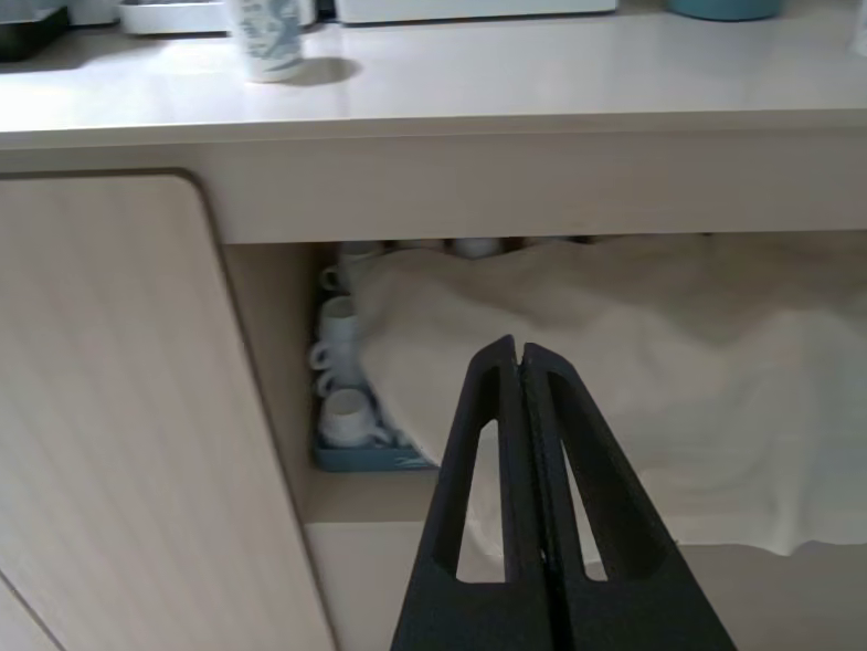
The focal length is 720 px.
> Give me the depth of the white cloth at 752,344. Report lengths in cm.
80.3 cm.
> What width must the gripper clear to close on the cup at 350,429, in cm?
About 7.4 cm, judging by the image.
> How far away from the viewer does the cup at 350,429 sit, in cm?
Its depth is about 89.7 cm.
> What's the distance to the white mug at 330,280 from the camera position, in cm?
95.0 cm or so.
